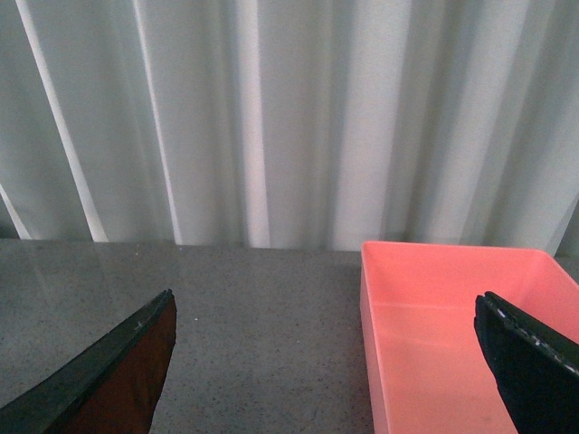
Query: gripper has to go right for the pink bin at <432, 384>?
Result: yes
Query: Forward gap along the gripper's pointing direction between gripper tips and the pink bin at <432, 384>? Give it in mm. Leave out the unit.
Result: 192
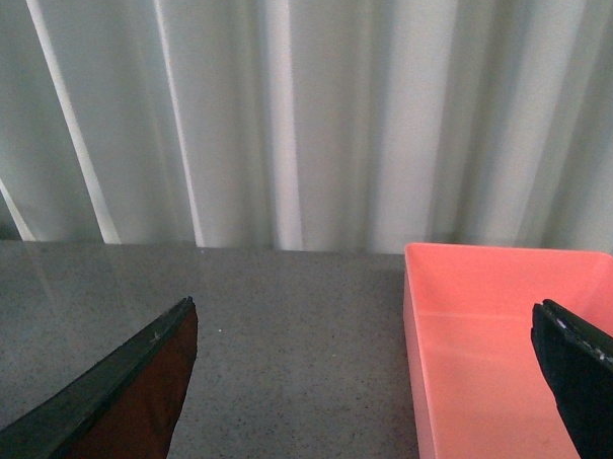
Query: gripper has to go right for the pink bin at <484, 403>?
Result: yes
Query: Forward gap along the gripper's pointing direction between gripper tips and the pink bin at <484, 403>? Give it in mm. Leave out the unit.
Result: 192
